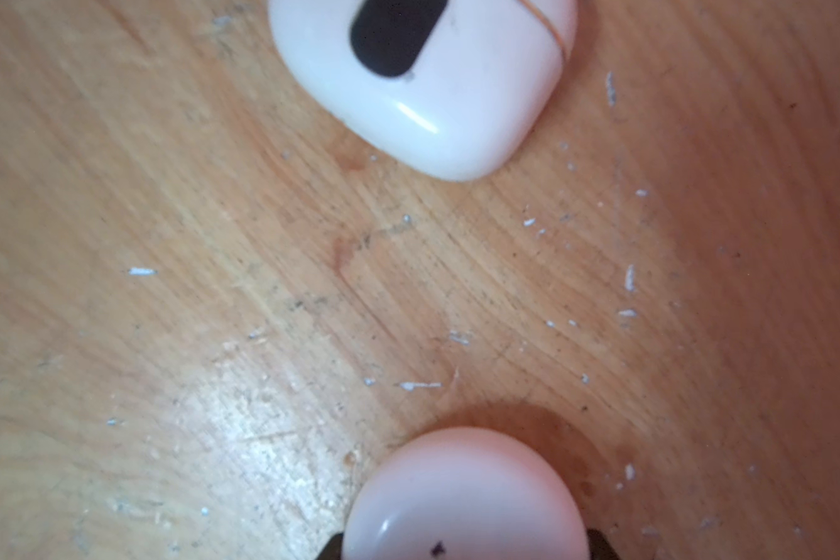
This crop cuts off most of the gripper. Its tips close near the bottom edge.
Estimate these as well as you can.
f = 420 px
up or down in the cam view to aim at the shut white charging case seen at (425, 58)
1. down
2. up

2

Report the distance the shut white charging case seen at (425, 58) lies ahead of the fingertips along the gripper's heading.
1. 0.041 m
2. 0.020 m

2

sideways move needed to align with the shut white charging case seen at (425, 58)? [m]

0.006 m left

